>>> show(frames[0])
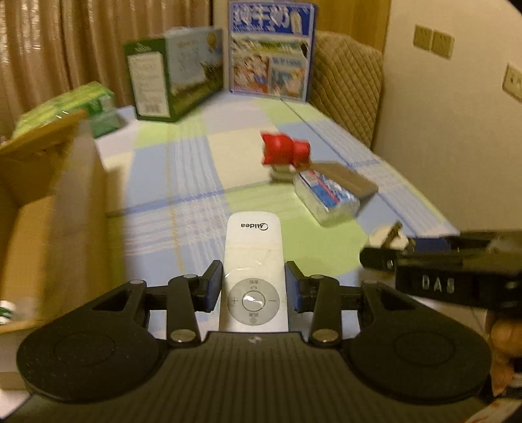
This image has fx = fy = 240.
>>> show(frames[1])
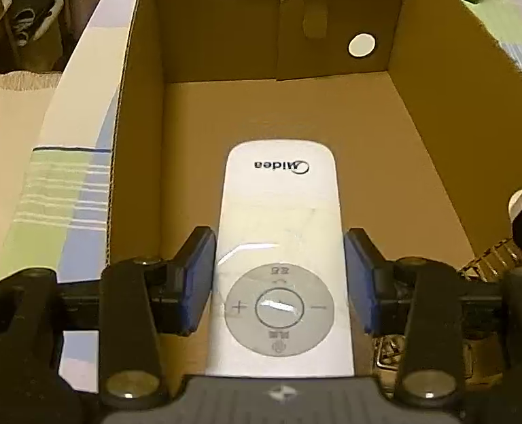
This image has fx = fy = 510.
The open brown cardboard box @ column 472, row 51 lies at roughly 294 millimeters from the camera.
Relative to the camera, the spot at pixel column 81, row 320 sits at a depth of 97 millimeters.
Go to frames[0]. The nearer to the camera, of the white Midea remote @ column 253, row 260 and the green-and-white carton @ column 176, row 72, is the white Midea remote.
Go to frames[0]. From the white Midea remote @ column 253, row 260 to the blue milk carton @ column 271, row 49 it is 587 millimeters.
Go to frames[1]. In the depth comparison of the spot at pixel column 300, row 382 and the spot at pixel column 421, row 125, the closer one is the spot at pixel column 300, row 382.
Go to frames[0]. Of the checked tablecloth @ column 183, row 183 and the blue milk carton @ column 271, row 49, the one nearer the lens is the checked tablecloth.
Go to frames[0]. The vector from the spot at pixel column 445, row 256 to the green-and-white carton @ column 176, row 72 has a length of 535 millimeters.
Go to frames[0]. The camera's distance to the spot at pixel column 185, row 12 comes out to 1046 millimeters.
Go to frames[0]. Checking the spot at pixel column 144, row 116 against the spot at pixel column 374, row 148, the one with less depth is the spot at pixel column 144, row 116.
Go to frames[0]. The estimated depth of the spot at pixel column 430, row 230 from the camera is 291 millimeters.
